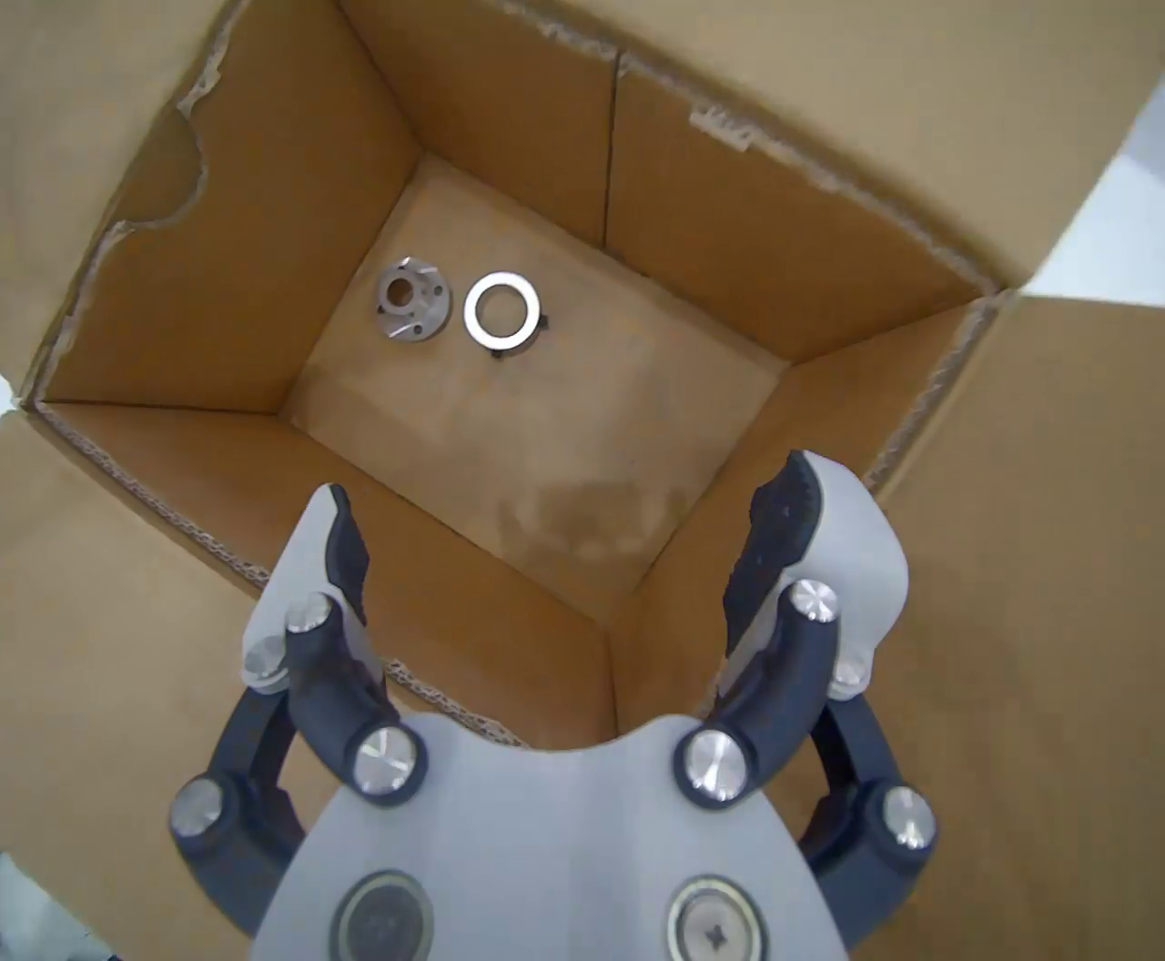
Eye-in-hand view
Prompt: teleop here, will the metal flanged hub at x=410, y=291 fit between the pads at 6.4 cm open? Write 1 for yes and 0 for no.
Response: 1

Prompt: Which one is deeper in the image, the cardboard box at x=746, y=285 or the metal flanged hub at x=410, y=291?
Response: I think the metal flanged hub.

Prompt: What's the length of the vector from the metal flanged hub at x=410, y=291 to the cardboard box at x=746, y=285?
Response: I'd say 8.5 in.

